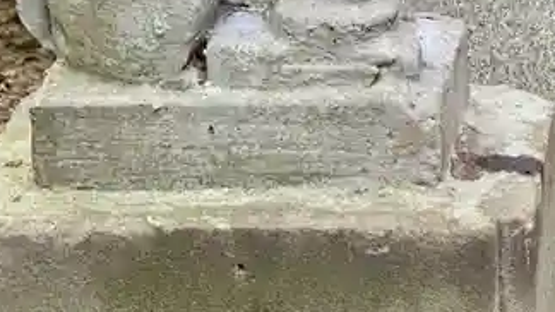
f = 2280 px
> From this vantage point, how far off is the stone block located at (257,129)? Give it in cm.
About 190.8 centimeters.
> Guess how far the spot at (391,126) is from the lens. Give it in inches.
The spot at (391,126) sits about 74.7 inches away.
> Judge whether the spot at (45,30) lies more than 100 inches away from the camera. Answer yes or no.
No
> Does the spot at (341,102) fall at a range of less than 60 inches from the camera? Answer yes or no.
No
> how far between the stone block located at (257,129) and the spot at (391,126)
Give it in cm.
They're about 11.2 centimeters apart.
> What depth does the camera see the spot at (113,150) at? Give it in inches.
It's about 75.9 inches away.
